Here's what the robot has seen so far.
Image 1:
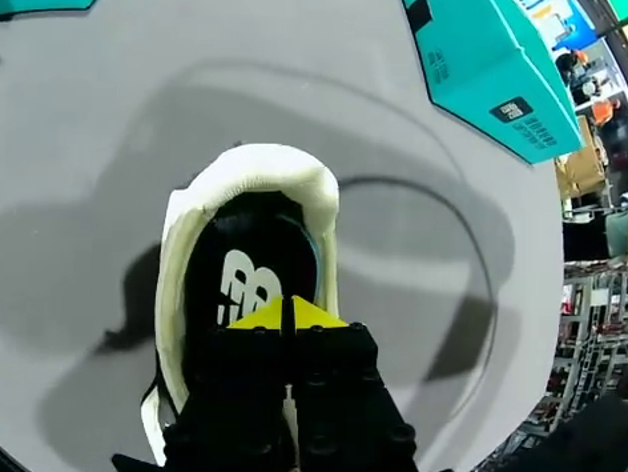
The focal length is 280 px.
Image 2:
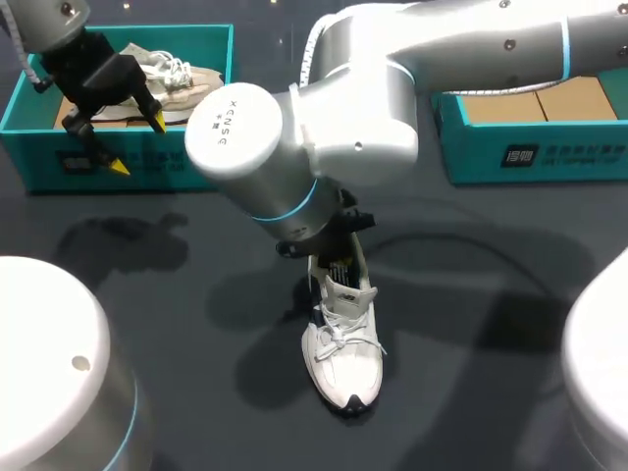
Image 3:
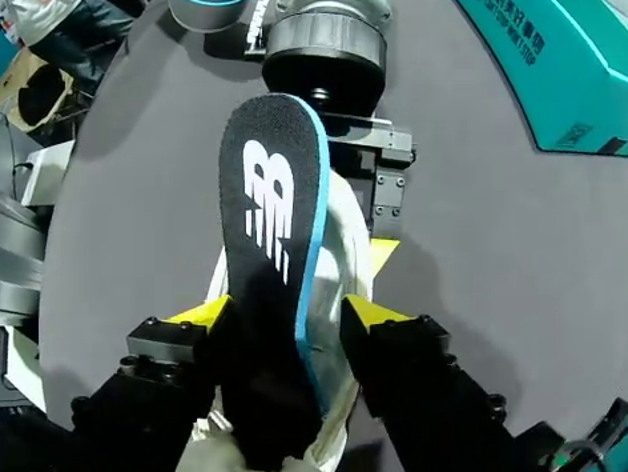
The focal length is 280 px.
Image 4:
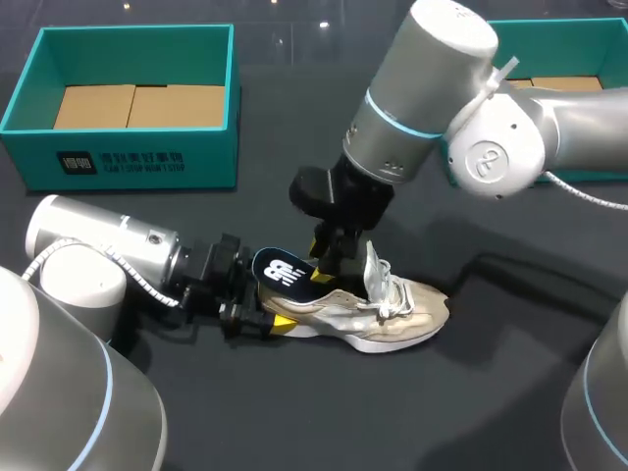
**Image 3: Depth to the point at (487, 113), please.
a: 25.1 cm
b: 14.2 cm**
a: 25.1 cm

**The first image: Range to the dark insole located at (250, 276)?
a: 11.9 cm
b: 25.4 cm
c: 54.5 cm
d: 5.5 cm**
a: 11.9 cm

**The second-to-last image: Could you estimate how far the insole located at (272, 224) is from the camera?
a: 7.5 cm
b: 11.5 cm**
b: 11.5 cm

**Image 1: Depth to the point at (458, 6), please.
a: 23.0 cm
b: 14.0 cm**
a: 23.0 cm

